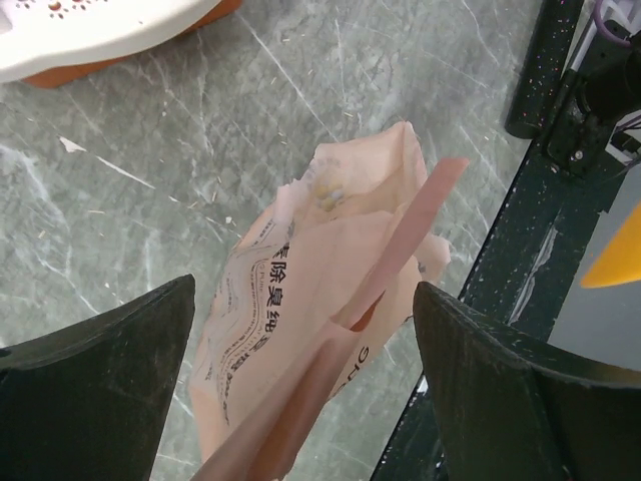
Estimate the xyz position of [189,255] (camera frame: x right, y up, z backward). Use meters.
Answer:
(-0.126, -0.012, -0.382)

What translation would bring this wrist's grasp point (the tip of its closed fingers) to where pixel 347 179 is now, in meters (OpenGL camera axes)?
(0.024, 0.058, -0.100)

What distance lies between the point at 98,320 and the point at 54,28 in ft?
0.877

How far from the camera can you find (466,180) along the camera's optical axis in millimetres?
441

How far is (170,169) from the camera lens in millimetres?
383

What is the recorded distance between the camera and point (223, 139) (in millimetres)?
394

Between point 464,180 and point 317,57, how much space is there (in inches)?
8.26

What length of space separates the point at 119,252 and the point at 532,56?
1.610ft

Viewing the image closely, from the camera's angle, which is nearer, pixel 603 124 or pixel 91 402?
pixel 91 402

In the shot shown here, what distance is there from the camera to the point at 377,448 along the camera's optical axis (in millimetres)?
406

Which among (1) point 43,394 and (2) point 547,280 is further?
(2) point 547,280

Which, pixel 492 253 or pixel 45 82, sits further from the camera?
pixel 492 253

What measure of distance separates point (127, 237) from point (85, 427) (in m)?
0.324

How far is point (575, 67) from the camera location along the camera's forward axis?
473 millimetres

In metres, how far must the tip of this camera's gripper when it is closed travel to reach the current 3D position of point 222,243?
0.256

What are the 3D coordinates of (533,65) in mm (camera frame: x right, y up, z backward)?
(241, 200, -437)

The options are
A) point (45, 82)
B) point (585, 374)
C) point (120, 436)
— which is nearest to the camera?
point (585, 374)

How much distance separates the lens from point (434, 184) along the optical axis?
128 millimetres

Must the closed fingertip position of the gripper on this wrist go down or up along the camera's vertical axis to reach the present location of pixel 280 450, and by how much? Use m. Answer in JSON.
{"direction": "down", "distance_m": 0.048}

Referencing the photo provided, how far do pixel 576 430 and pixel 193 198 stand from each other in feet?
1.225

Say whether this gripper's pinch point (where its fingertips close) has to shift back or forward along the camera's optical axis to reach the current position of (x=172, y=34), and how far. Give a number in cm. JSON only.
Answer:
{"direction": "forward", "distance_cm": 14.9}

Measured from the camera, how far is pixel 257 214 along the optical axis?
0.397 meters

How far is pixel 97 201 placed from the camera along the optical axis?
1.212ft

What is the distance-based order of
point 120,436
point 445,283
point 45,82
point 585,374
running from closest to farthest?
point 585,374, point 120,436, point 45,82, point 445,283

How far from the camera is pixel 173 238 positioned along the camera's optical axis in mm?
380

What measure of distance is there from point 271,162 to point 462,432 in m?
0.341

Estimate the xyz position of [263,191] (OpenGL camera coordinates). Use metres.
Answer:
(-0.056, 0.052, -0.399)
